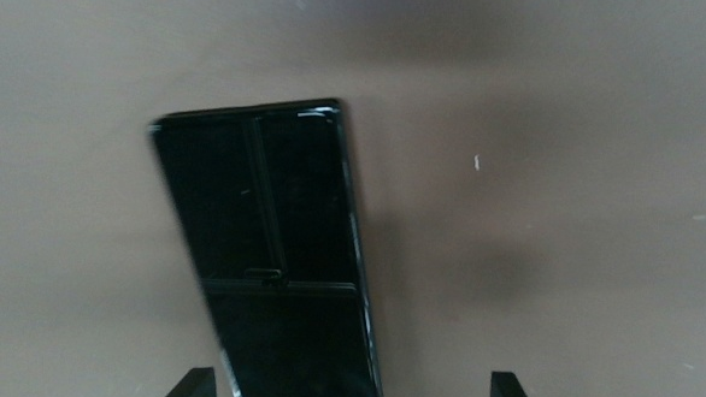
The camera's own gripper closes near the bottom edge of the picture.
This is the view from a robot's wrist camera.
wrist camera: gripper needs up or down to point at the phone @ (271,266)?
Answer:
up
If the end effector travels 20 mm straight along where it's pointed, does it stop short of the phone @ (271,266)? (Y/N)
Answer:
Y
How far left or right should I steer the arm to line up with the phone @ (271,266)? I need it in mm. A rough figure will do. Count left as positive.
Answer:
+37
